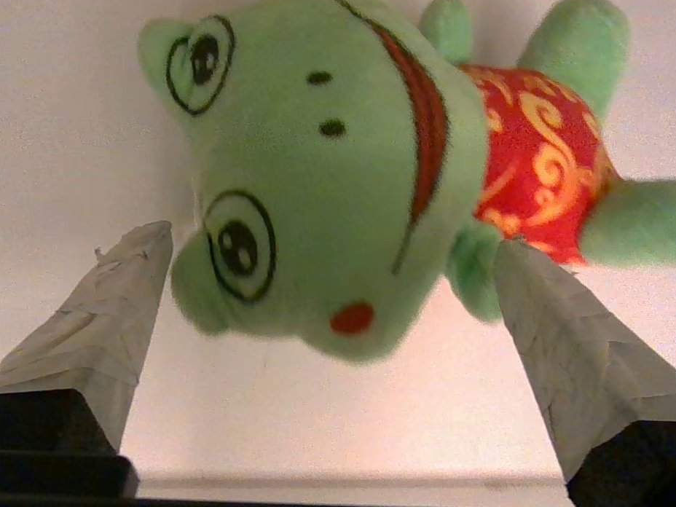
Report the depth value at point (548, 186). 173 millimetres.
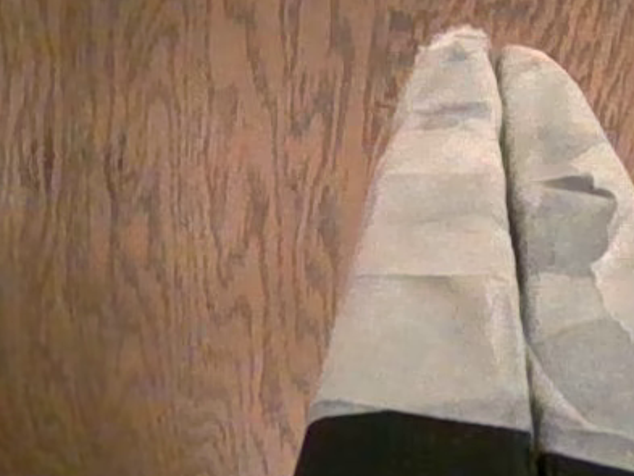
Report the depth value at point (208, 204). 551 millimetres.
